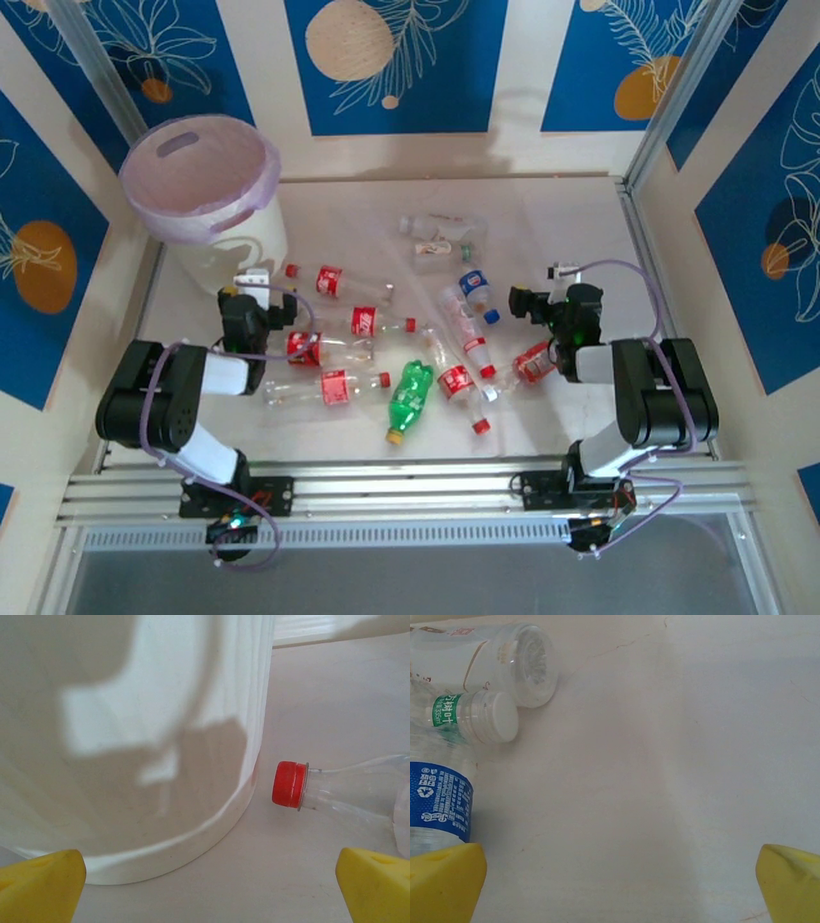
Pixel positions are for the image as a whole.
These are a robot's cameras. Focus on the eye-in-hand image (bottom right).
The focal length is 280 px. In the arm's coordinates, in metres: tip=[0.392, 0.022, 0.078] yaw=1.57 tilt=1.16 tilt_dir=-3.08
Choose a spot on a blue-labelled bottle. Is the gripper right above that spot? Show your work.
Blue-labelled bottle: at (432, 796)
Spot straight below the gripper: (635, 903)
Gap right in the picture ~ -0.103 m
Gap up in the picture ~ 0.042 m
Picture right, in the arm's axes = (cos(yaw), sin(yaw)) = (cos(1.57), sin(1.57)) = (0.001, 1.000)
Picture up, in the arm's axes = (-sin(yaw), cos(yaw)) = (-1.000, 0.001)
Move = gap right * picture right + gap up * picture up = -0.103 * (0.001, 1.000) + 0.042 * (-1.000, 0.001) = (-0.042, -0.103) m
Goal = tip + move = (0.392, 0.022) + (-0.042, -0.103) = (0.350, -0.081) m
Distance to move = sqrt((-0.042)**2 + (-0.103)**2) = 0.111 m
Lined up (within 0.02 m)? 0.111 >= 0.02, so no
